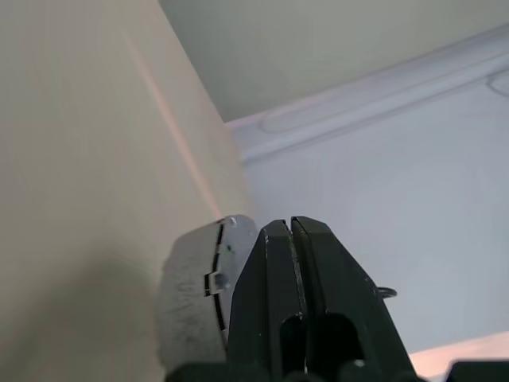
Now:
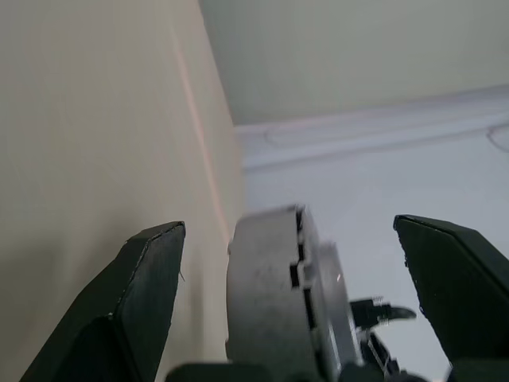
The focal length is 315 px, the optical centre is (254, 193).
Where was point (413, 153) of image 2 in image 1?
[412, 117]
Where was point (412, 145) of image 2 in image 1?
[409, 109]
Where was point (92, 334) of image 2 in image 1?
on the gripper
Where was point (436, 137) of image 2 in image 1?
[433, 96]
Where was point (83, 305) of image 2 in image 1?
on the gripper
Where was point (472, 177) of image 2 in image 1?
[476, 130]
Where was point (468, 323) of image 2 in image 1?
on the gripper
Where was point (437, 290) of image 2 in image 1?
on the gripper
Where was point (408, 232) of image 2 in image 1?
on the gripper
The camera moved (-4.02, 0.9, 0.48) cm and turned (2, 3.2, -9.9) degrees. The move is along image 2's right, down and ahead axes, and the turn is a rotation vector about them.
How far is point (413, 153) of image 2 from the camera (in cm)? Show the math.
Same point in image 1: (412, 117)
Lens distortion: small
Corrected for the turn = (412, 117) rotated by (-2, -3.2, 9.9) degrees = (399, 156)
Shift in x = 399 - 413 = -14 px
Pixels from centre = 399 - 254 = 145 px
Depth = (focal length · move right - pixels from centre · move ahead) / shift = (315 · (-4.02) - 145 · 0.48) / (-14) = (-1266.3 - 69.6) / (-14) = -1335.9 / (-14) = 95.4 cm
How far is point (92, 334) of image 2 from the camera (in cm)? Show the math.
Same point in image 1: it moves with the camera, so can't triangulate
Depth ≈ 5.7 cm
